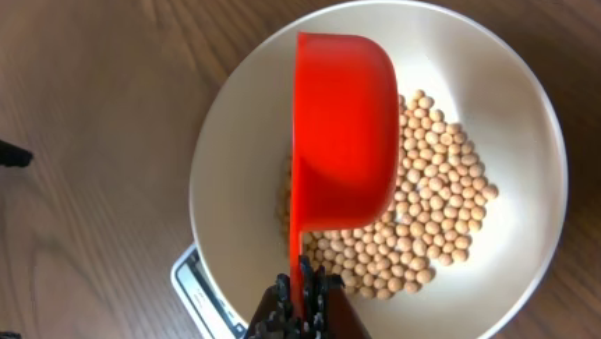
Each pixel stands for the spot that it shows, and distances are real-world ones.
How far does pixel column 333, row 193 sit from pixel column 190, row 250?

~24.1 cm

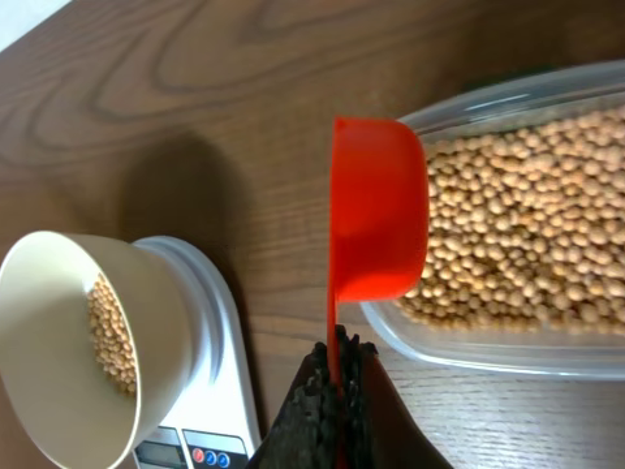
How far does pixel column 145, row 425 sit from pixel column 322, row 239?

~16.2 cm

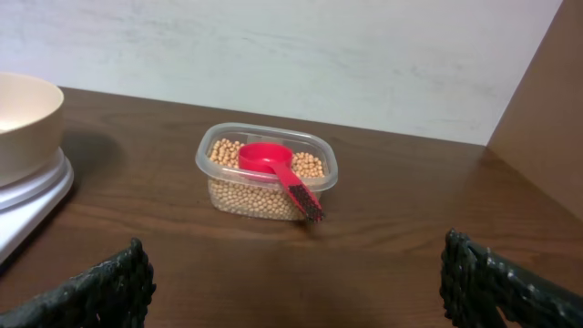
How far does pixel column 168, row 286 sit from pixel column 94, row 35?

~47.5 cm

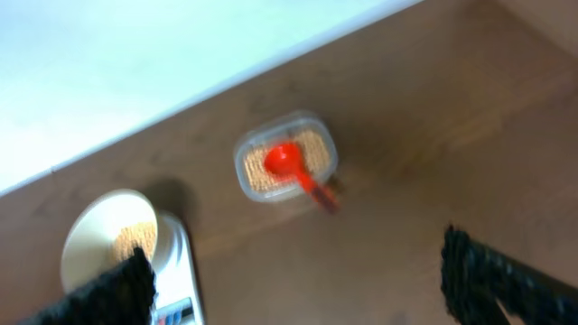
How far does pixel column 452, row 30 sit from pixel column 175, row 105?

~61.0 cm

